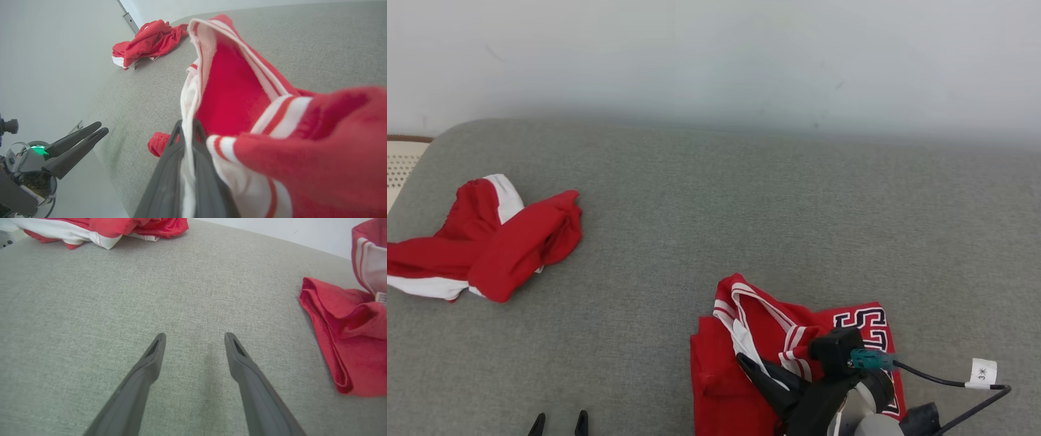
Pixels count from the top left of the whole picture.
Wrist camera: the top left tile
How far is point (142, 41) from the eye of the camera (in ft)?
1.066
